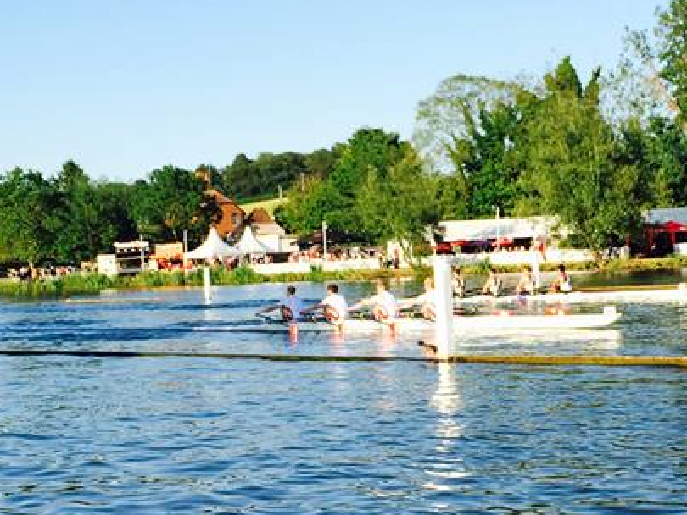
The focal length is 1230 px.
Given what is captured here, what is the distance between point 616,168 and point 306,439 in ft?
216

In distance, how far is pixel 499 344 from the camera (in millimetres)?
30795

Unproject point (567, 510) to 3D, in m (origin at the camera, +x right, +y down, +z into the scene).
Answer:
(1.87, 2.13, 10.10)

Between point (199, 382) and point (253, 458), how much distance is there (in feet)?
34.0

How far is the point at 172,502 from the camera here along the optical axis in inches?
467

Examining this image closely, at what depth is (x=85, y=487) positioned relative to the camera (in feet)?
43.2

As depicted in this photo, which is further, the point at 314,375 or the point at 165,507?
the point at 314,375

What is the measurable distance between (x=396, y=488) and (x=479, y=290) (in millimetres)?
37841

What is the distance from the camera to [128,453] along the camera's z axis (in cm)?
1544

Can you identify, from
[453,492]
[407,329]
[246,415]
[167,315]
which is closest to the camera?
[453,492]

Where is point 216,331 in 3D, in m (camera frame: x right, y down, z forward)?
(-4.17, 2.48, 41.87)

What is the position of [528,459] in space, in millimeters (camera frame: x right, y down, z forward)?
(1950, 2151, 12832)

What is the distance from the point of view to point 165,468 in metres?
14.0

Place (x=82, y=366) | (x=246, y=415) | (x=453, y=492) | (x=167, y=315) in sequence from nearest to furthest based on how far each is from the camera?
(x=453, y=492), (x=246, y=415), (x=82, y=366), (x=167, y=315)

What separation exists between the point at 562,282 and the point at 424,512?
28.4 meters

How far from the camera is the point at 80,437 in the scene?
17.3 metres

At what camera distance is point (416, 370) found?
24478mm

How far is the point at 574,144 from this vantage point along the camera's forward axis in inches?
3046

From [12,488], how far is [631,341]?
58.2 feet

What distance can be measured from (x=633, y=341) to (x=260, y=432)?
13.8 m

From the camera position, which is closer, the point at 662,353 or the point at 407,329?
the point at 662,353

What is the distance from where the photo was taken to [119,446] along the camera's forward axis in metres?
16.1
